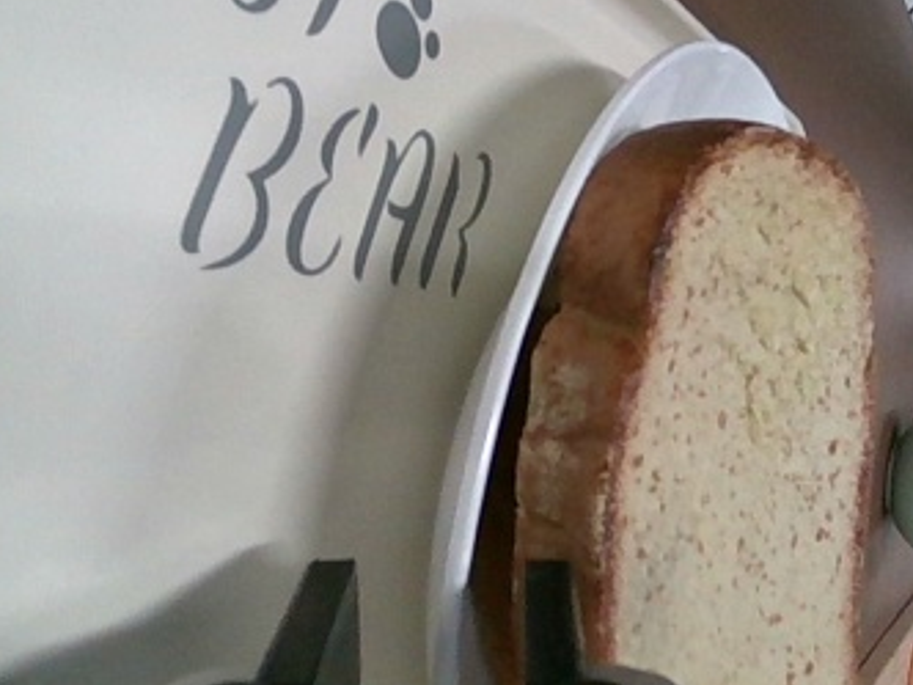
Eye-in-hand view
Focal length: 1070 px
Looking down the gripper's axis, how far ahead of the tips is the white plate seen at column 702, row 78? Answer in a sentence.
Measured along the approach axis, the fingertips are short of the white plate seen at column 702, row 78 by 3.0 inches.
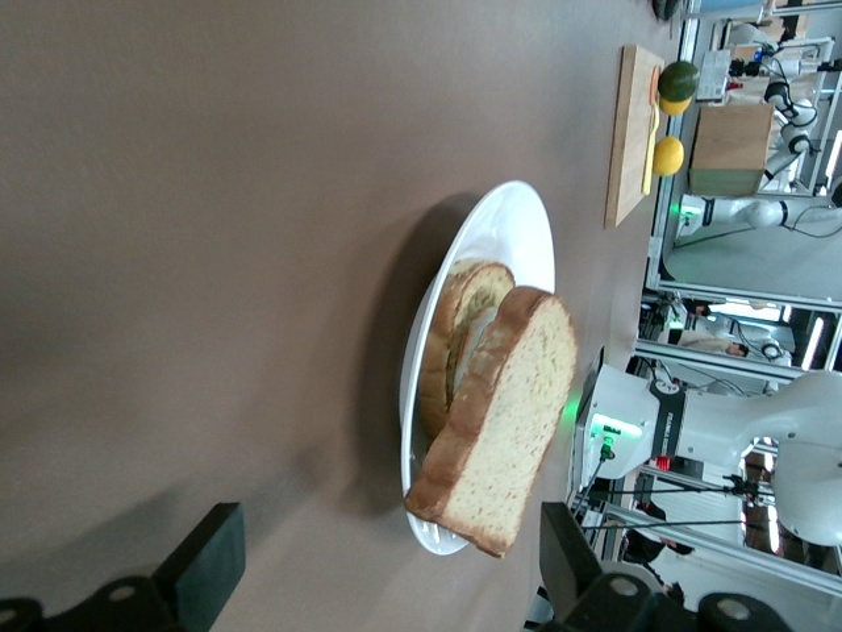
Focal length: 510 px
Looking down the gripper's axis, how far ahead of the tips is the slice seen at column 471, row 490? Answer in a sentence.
Measured along the approach axis, the fingertips are short of the slice seen at column 471, row 490 by 3.2 inches.
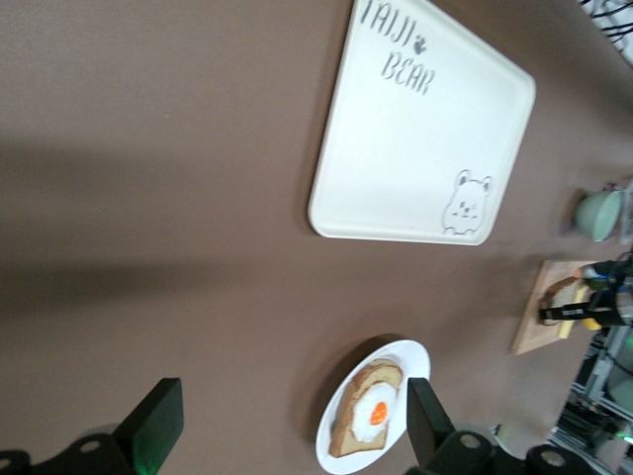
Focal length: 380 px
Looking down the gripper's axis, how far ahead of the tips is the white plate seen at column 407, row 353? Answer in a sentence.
Measured along the approach axis, the fingertips are short of the white plate seen at column 407, row 353 by 15.8 inches.
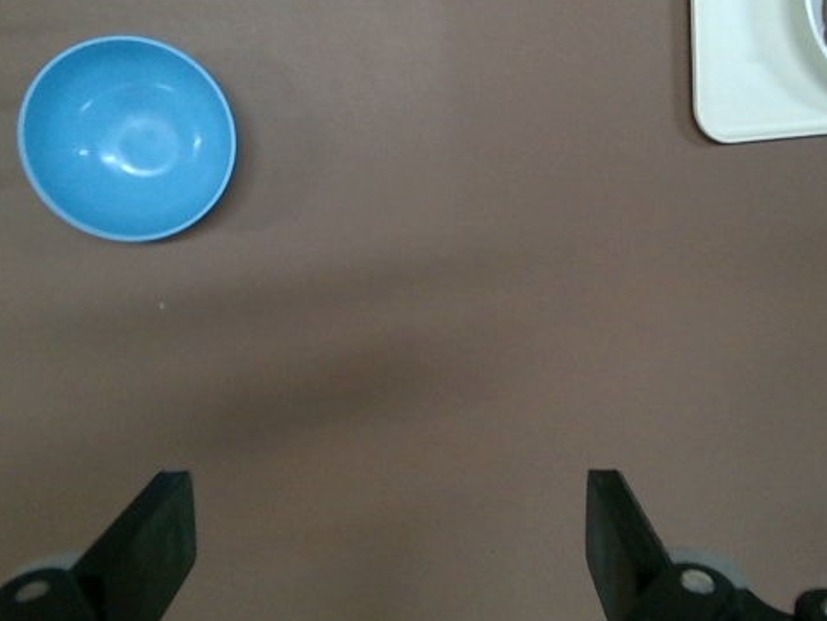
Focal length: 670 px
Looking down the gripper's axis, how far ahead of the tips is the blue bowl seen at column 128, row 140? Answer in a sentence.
Measured along the approach axis, the fingertips are short of the blue bowl seen at column 128, row 140 by 12.5 inches.
